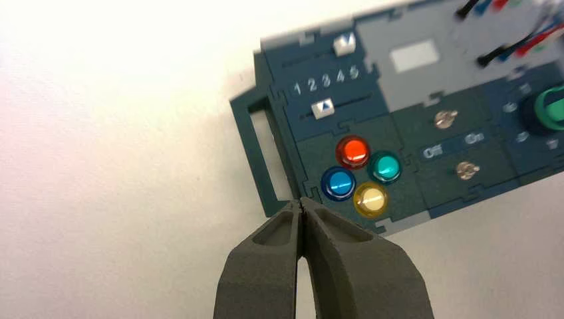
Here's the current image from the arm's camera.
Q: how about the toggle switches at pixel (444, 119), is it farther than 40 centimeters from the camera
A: No
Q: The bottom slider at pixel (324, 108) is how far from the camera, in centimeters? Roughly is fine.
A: 26 centimeters or so.
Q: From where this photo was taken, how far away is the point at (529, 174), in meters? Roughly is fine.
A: Somewhere near 0.28 meters.
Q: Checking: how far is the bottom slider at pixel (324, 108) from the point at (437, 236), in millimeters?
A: Close to 225 millimeters.
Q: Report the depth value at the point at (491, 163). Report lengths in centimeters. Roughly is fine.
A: Somewhere near 28 centimeters.
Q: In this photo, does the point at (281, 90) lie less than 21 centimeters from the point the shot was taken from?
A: No
